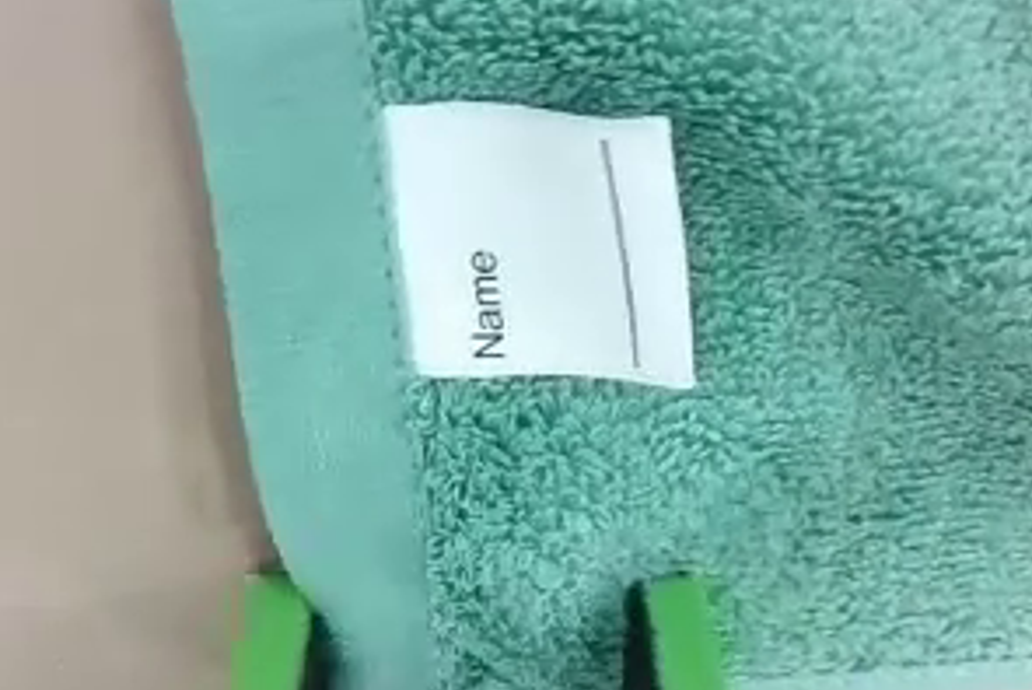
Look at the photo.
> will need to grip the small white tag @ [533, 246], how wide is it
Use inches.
Around 1.2 in across.
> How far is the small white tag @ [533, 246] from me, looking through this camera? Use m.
It's about 0.128 m away.
